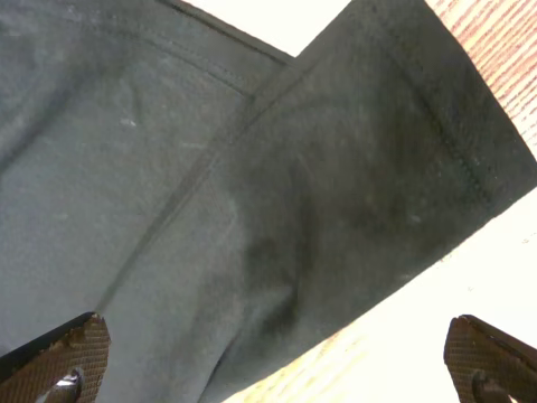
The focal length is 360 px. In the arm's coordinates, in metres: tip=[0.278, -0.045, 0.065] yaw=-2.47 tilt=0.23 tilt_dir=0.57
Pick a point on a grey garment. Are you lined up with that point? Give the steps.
Grey garment: at (204, 186)
Where the gripper would land: (314, 213)
Gap right in the picture ≈ -0.053 m
Gap up in the picture ≈ 0.007 m
Picture right, in the arm's axes = (cos(yaw), sin(yaw)) = (cos(-2.47), sin(-2.47)) = (-0.783, -0.622)
Picture up, in the arm's axes = (-sin(yaw), cos(yaw)) = (0.622, -0.783)
Move = gap right · picture right + gap up · picture up = -0.053 · (-0.783, -0.622) + 0.007 · (0.622, -0.783) = (0.046, 0.027) m
Goal = tip + move = (0.278, -0.045) + (0.046, 0.027) = (0.324, -0.018) m
Distance to move = √(0.046² + 0.027²) = 0.053 m
Lined up (within 0.02 m)? 0.053 ≥ 0.02, so no
